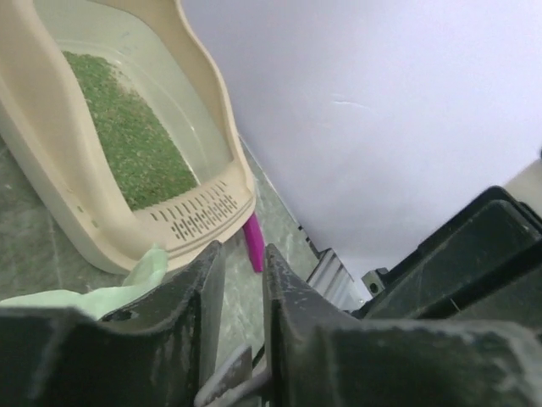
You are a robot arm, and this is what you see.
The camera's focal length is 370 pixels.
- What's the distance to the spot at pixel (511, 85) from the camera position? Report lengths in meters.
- 0.564 meters or so.
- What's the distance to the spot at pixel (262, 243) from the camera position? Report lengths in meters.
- 0.596 meters or so.
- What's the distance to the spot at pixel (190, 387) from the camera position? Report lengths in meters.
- 0.085 meters or so.
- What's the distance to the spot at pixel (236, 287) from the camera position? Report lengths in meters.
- 0.553 meters or so.
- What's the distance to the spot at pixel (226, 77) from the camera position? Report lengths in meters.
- 0.770 meters or so.
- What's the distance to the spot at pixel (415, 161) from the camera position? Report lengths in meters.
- 0.666 meters or so.
